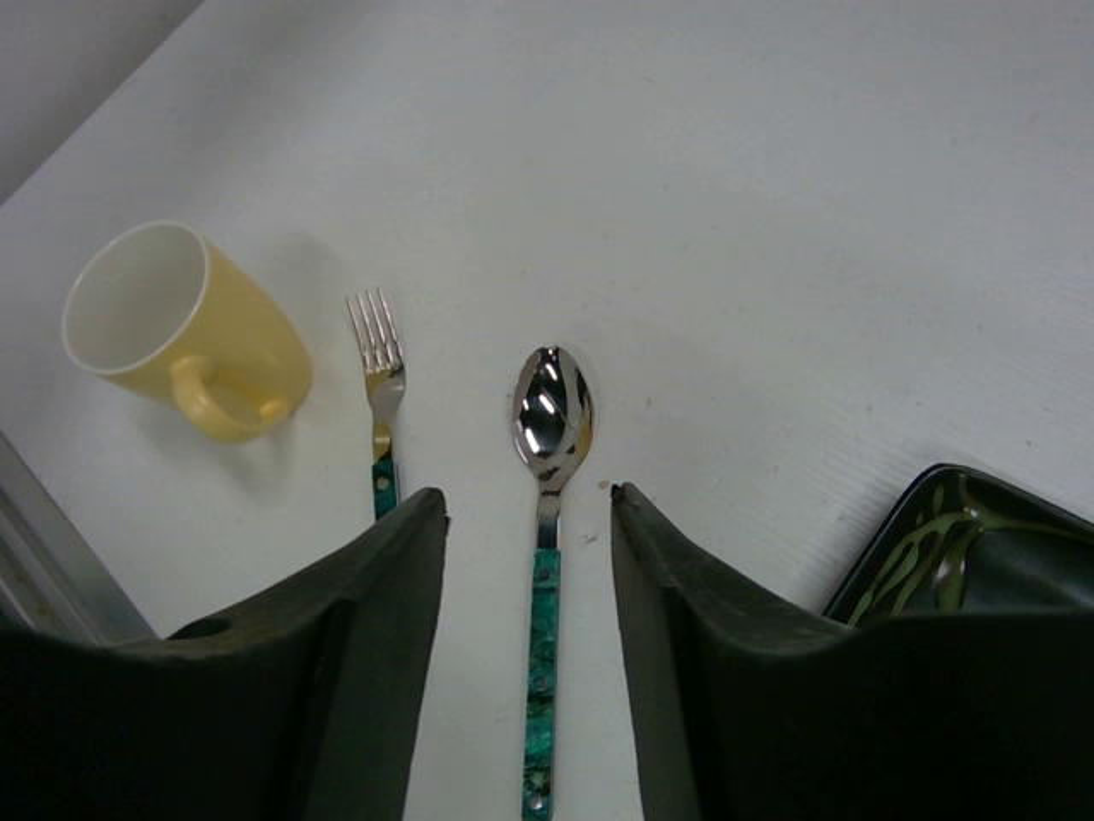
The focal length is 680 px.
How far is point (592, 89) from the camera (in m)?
0.413
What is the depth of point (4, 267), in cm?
50.3
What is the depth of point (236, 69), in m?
0.516
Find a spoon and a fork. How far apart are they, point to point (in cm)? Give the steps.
Spoon: at (552, 402), depth ≈ 31.9 cm
Fork: at (373, 325), depth ≈ 39.0 cm
Difference across the image ≈ 11.3 cm
Depth difference = 39.0 − 31.9 = 7.1 cm
Straight-line distance = √(difference across the image² + depth difference²) = √(11.3² + 7.1²) = 13.3 cm
